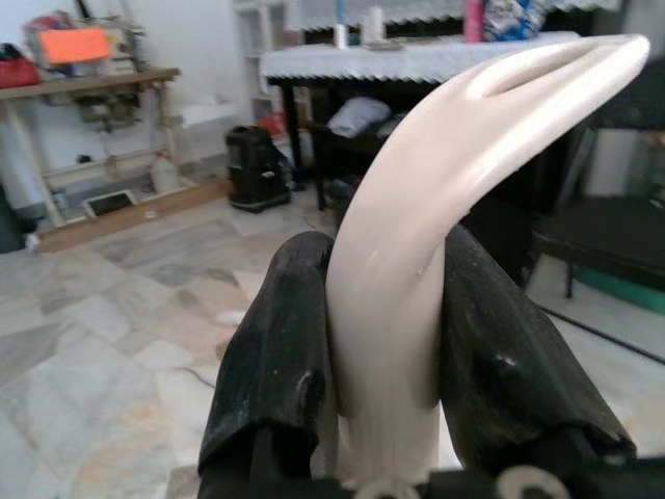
distance from point (467, 283) to point (365, 462) (centimetres): 4
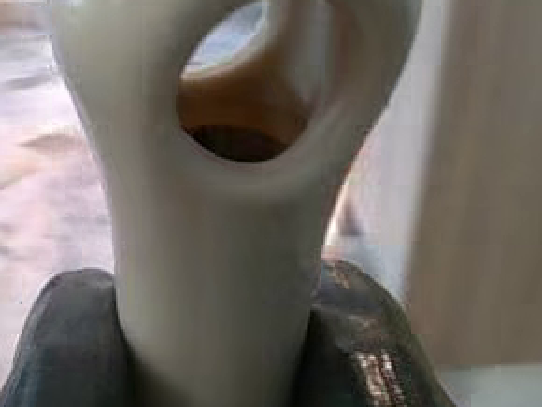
distance from point (438, 252) to point (324, 368) (centimetres): 102
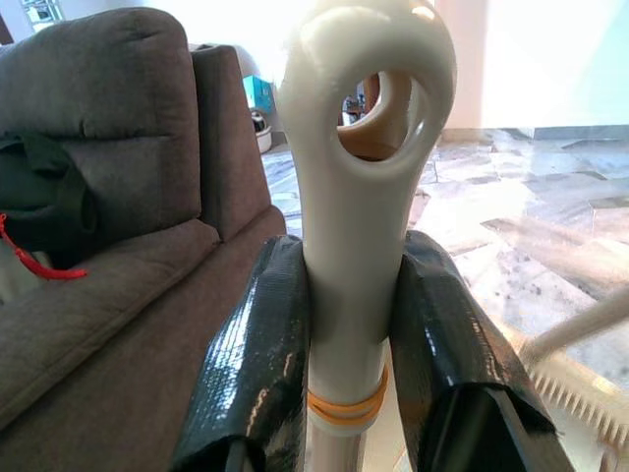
distance from point (78, 171) to point (114, 329) (centimetres): 34
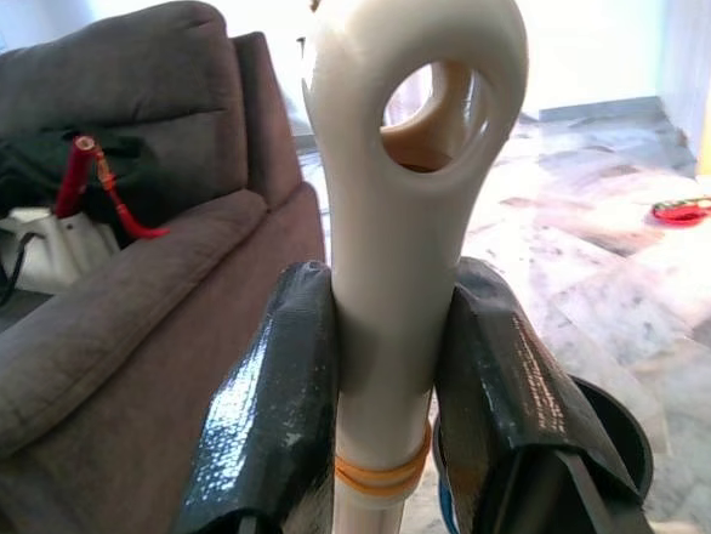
distance from point (403, 359) to point (670, 325) (centimetres): 139
